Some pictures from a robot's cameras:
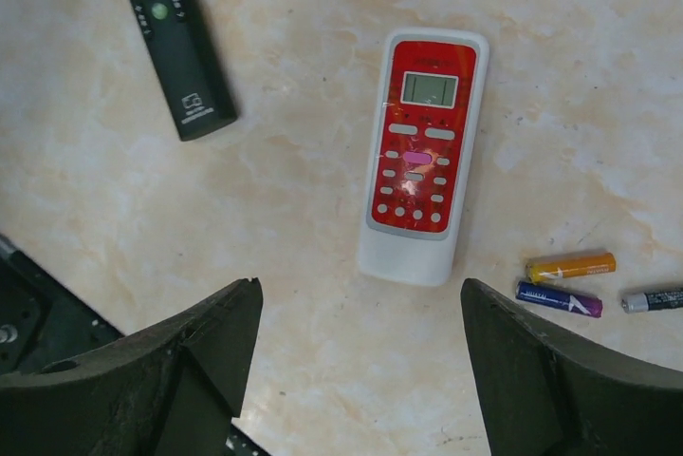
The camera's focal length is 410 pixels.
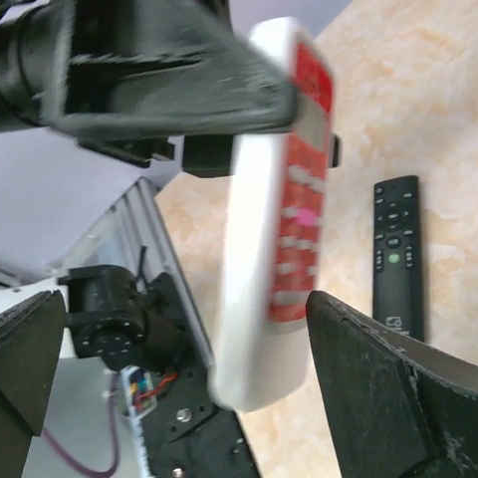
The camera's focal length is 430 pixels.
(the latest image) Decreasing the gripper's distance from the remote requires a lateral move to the right.
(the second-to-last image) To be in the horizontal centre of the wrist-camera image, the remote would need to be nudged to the right.
